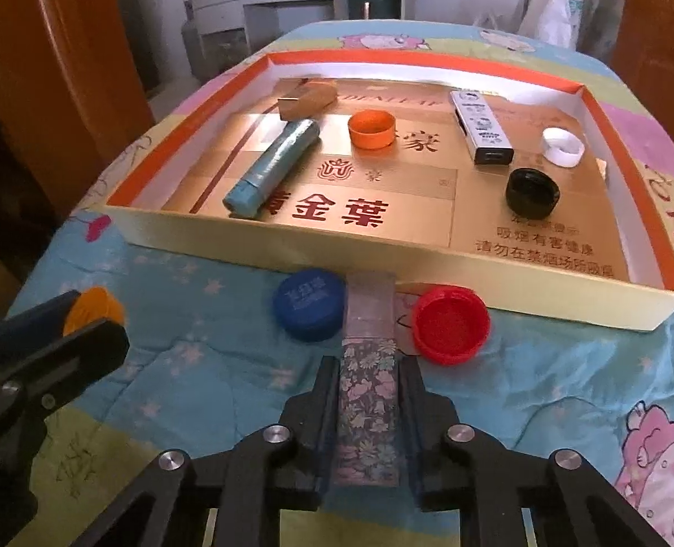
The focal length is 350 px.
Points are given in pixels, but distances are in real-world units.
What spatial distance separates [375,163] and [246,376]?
0.453 ft

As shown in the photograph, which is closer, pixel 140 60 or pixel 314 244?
pixel 314 244

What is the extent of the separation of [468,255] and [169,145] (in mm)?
202

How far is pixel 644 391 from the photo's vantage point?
0.100 metres

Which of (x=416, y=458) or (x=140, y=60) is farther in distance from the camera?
(x=140, y=60)

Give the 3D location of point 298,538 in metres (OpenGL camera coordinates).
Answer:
(-0.016, -0.090, -0.094)

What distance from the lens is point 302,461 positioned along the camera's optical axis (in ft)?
0.244

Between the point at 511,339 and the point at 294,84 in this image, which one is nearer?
the point at 511,339

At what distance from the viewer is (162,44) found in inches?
80.68

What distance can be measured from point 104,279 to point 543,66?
50.3 centimetres

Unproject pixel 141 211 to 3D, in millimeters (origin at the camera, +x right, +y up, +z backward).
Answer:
(-100, 31, -155)

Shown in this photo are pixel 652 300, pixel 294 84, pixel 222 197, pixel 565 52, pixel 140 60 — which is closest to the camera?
pixel 652 300

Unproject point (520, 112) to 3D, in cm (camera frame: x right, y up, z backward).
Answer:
(14.4, 13.1, -22.9)

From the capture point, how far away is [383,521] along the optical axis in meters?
0.094

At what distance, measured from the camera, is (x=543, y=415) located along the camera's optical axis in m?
0.107

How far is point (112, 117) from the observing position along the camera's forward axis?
247 mm

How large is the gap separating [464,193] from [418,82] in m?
0.157

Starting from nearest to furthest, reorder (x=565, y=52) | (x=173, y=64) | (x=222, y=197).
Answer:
1. (x=222, y=197)
2. (x=565, y=52)
3. (x=173, y=64)

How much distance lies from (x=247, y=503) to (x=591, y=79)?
20.93 inches

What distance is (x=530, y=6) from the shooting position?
3.306 feet

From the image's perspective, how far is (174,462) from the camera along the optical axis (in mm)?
67

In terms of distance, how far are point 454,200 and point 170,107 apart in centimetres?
235.2

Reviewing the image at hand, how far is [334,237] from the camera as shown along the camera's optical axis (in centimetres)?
13.1
